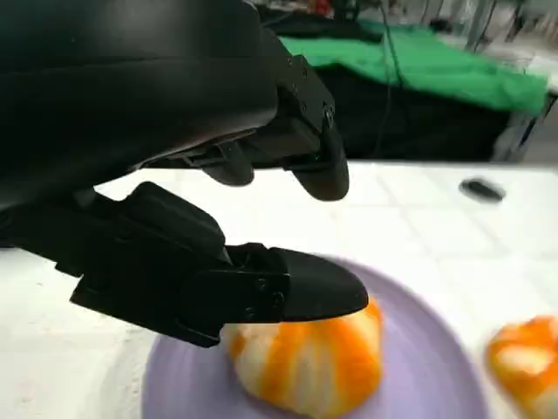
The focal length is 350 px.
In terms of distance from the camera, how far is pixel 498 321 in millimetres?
279

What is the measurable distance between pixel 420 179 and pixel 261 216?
0.814 feet

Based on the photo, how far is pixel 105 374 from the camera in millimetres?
218

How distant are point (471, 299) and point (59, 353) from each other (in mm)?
323

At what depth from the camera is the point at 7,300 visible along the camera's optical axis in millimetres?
260

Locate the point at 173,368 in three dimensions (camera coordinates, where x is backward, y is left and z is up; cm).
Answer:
(-20.8, 6.7, -9.6)

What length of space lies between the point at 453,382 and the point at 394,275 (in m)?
0.11

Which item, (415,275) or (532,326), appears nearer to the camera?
(532,326)

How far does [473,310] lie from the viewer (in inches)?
11.33

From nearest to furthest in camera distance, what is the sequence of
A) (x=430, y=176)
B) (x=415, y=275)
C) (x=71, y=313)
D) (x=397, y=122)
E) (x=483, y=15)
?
(x=71, y=313) → (x=415, y=275) → (x=430, y=176) → (x=397, y=122) → (x=483, y=15)

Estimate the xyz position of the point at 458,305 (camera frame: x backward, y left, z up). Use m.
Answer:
(-0.292, -0.149, -0.081)

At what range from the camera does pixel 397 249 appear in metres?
0.35

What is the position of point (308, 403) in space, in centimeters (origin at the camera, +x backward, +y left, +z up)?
(-18.4, -1.3, -10.5)

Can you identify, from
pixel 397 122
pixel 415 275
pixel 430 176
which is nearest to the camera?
pixel 415 275

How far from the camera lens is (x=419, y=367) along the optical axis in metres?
0.23

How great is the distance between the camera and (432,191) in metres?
0.46

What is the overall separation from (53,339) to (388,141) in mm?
673

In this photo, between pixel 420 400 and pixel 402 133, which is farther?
pixel 402 133

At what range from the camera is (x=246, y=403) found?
205mm

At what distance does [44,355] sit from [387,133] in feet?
2.23

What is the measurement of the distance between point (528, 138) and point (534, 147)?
33mm

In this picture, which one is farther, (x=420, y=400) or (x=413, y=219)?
(x=413, y=219)

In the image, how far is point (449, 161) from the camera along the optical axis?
752 millimetres
